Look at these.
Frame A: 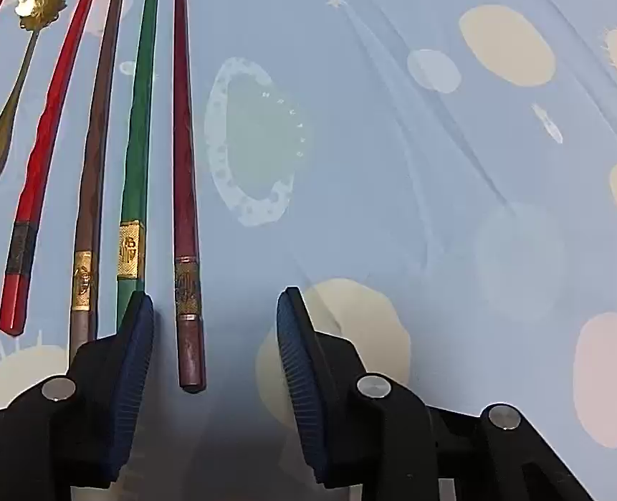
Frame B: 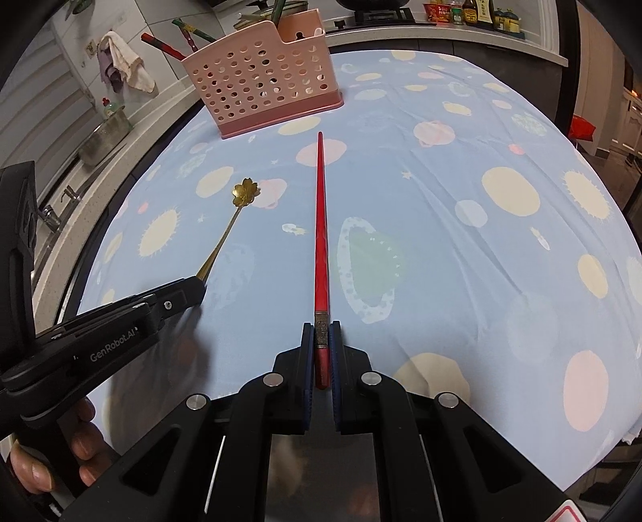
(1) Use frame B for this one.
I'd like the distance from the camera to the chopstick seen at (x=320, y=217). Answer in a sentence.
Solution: The chopstick seen at (x=320, y=217) sits about 16.8 cm away.
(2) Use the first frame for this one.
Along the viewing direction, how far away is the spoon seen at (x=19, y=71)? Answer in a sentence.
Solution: It's about 16.2 cm away.
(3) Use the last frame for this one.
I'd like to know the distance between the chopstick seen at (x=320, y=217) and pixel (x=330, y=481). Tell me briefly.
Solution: Approximately 15.9 cm.
